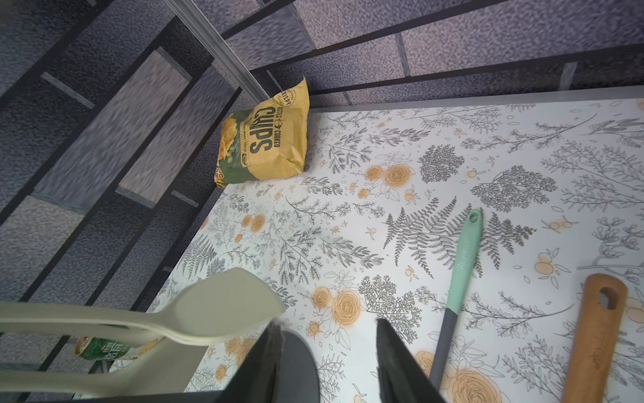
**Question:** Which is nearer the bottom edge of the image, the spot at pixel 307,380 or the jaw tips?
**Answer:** The spot at pixel 307,380

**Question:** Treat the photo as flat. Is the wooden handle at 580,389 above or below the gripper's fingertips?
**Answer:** Below

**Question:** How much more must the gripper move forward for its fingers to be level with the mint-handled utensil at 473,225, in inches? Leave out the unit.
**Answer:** 6.3

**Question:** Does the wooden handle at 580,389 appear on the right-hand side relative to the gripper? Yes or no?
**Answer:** Yes

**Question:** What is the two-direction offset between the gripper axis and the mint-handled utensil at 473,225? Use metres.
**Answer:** 0.167 right, then 0.049 down

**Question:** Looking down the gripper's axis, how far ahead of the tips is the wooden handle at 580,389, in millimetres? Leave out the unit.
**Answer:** 29

